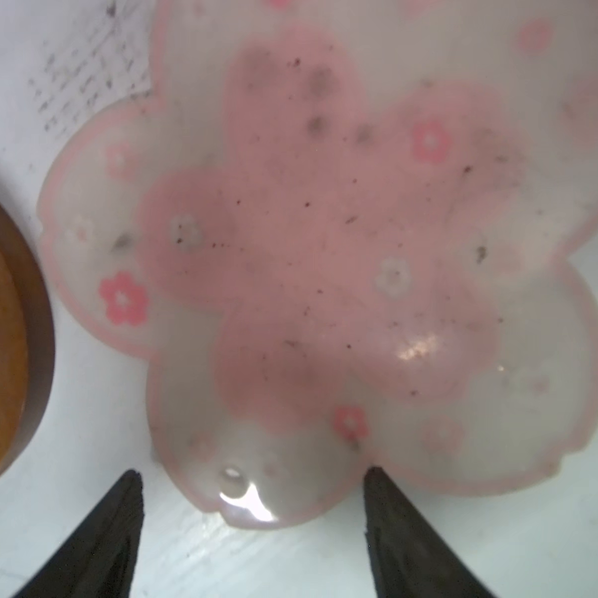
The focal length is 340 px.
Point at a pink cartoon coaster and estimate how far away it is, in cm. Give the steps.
Location: (315, 223)
Endpoints: (44, 263), (567, 263)
Size in the image = 567 - 44 = 523 px
Real size ≈ 14.2 cm
Distance from the camera = focal length · real size / size in the image = 340 · 14.2 / 523 = 9.2 cm
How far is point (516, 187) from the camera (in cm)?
8.2
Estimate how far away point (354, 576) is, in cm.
9.9
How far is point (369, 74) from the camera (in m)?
0.083
